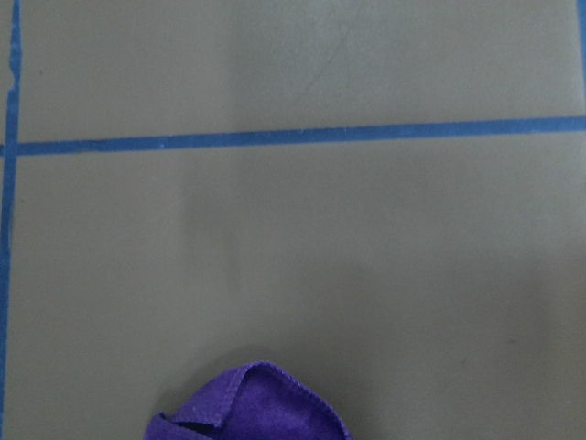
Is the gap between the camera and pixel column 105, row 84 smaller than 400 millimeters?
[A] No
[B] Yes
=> B
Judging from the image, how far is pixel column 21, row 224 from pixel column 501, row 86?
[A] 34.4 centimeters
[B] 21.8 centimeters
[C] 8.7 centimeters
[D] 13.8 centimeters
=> A
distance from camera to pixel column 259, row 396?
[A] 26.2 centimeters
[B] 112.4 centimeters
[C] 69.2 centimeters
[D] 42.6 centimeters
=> A
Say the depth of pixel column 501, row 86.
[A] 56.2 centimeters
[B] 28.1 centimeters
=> B
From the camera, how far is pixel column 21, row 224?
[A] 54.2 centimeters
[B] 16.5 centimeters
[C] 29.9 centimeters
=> C
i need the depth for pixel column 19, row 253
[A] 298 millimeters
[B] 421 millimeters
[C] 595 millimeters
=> A
